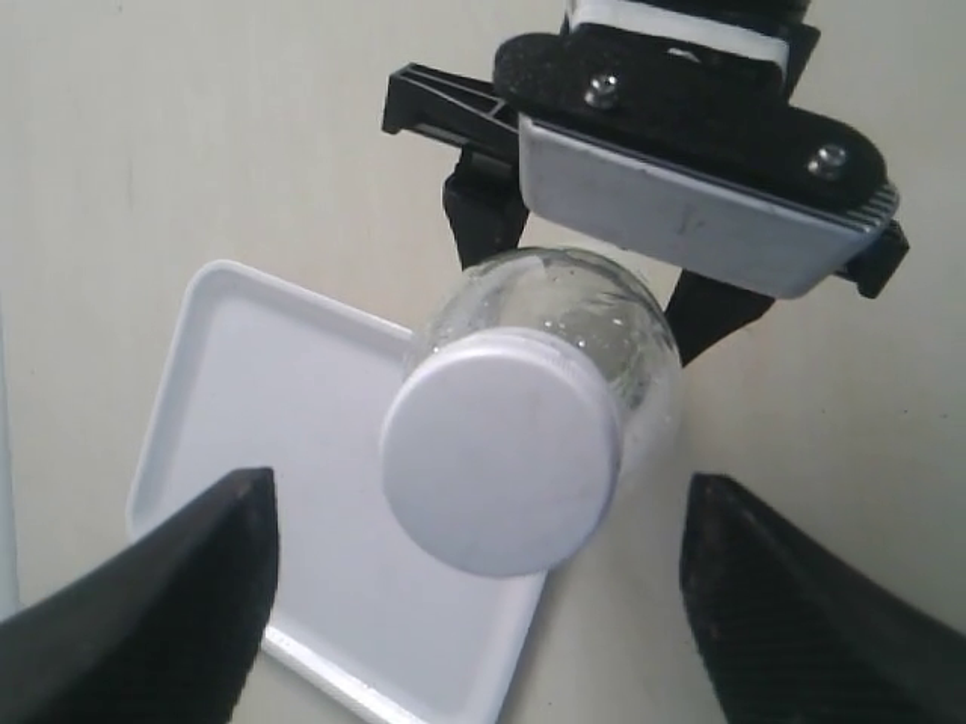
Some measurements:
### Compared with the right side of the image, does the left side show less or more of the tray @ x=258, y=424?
More

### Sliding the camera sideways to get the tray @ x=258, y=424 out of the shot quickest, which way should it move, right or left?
Right

